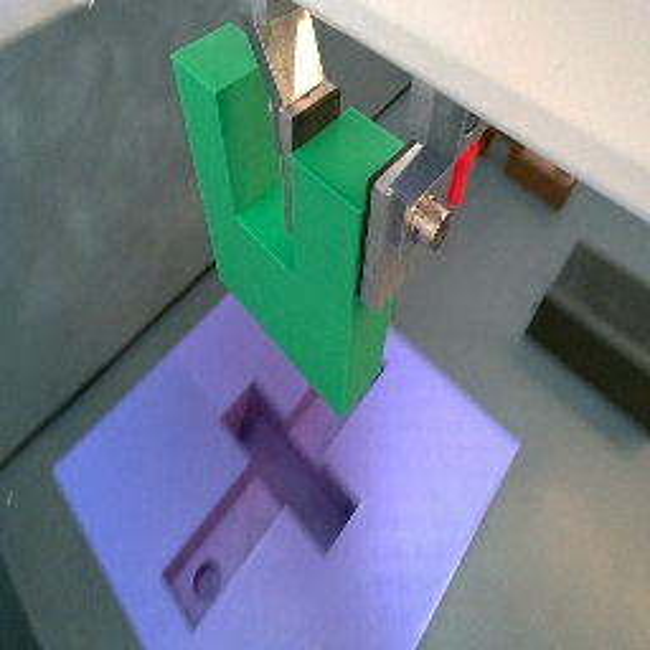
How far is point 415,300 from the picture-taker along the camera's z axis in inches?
15.72

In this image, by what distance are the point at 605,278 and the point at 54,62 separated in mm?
516

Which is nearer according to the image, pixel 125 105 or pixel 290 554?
pixel 290 554

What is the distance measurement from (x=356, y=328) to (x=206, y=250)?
292 mm

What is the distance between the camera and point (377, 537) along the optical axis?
25.0cm

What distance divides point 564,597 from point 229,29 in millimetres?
340

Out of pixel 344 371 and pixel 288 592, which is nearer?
pixel 344 371

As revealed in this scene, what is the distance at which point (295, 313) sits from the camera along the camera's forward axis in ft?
0.601

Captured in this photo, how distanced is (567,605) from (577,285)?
0.223 m

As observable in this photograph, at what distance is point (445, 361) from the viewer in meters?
0.367

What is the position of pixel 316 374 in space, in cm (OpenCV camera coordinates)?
(-0.1, 1.7, 19.8)

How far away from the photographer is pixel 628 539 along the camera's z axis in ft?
0.971

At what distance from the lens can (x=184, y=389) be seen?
0.978 ft

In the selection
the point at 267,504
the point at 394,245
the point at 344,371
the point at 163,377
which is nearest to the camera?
the point at 394,245

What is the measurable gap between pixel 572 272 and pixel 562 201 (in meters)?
0.091

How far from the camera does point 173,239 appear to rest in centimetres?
39.4

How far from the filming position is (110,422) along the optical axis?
0.287 meters

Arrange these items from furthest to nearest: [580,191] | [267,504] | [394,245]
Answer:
[580,191]
[267,504]
[394,245]

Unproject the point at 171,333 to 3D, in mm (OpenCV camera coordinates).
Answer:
(-142, 4, 387)

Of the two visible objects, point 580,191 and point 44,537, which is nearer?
point 44,537

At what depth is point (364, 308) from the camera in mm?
157

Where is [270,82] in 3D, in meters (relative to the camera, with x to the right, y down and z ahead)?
(-0.015, -0.059, 0.126)

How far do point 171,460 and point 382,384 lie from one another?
0.155m
